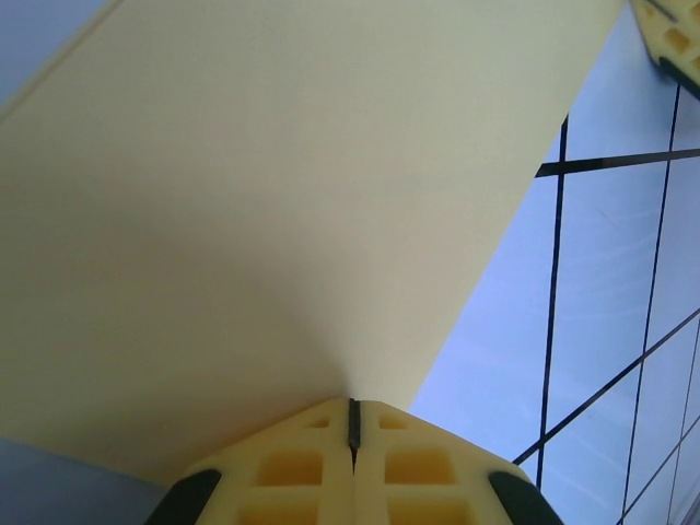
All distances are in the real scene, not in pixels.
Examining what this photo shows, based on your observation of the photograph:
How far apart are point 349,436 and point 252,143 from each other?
0.052 meters

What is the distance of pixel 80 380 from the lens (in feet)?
0.203

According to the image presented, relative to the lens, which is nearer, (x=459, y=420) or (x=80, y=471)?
(x=80, y=471)

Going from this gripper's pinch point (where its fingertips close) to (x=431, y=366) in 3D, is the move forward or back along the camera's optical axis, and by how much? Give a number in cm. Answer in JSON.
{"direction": "forward", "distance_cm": 1.8}

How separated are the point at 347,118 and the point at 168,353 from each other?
5.3 centimetres

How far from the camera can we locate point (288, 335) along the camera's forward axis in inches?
3.26

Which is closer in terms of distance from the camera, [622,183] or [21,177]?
[21,177]

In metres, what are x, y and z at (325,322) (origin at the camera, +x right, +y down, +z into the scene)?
(-0.005, 0.012, 0.088)

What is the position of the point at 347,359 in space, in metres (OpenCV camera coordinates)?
(0.000, 0.020, 0.093)

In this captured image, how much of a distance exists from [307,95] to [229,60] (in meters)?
0.015

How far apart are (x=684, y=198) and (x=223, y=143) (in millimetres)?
244

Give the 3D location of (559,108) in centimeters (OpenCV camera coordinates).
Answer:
(6.4, -4.7, 13.0)

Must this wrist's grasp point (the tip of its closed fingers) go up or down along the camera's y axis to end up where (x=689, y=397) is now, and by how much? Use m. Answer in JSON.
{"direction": "down", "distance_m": 0.059}

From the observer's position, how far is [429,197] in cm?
10.1

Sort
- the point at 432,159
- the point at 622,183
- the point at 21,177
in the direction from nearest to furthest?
the point at 21,177, the point at 432,159, the point at 622,183

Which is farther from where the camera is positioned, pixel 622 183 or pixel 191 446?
pixel 622 183

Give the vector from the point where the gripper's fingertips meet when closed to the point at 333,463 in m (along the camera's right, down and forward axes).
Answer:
(-0.004, -0.004, -0.028)

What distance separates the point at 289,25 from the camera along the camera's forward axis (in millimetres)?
72

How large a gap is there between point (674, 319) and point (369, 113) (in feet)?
0.820

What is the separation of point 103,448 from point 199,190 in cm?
4.2

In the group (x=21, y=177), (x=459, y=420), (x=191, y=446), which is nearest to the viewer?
(x=21, y=177)

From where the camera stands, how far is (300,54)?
0.075m

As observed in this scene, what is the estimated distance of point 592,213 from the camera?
0.510 feet

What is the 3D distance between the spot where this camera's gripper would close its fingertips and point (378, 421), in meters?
0.014

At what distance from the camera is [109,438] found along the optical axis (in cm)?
6.6

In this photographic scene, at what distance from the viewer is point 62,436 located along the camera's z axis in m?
0.062

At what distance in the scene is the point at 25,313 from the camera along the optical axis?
57 millimetres
